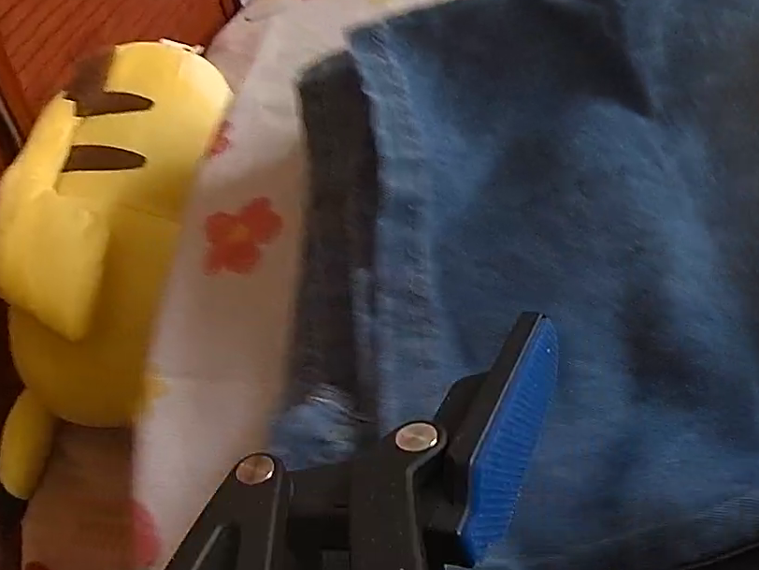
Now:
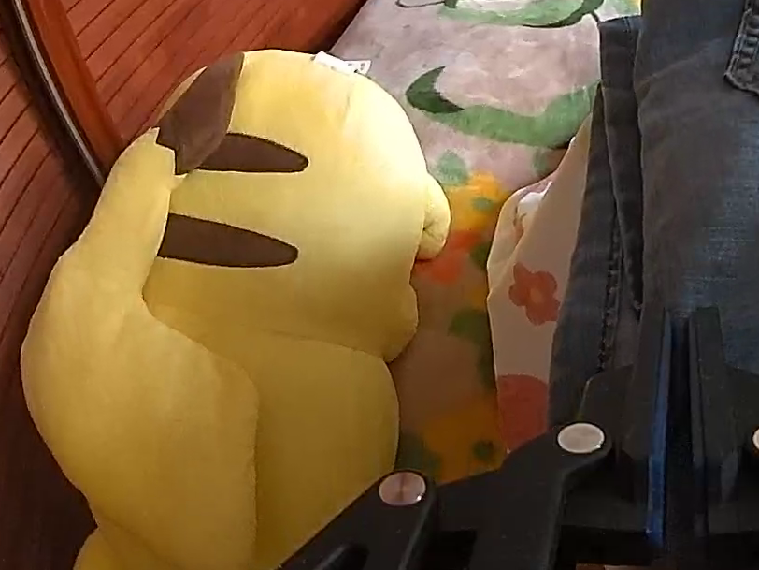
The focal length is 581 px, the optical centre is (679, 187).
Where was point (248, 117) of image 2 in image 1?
[118, 81]
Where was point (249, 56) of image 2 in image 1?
[120, 47]
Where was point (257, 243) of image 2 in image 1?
[123, 155]
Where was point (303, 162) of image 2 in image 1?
[150, 104]
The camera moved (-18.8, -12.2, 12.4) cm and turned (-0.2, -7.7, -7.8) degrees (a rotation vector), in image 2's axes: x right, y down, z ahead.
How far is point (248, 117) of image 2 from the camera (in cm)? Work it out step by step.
In image 1: (118, 81)
Lens distortion: too large to triangulate
Depth ≈ 27.1 cm
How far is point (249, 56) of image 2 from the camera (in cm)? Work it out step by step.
In image 1: (120, 47)
Lens distortion: too large to triangulate
Depth ≈ 29.3 cm
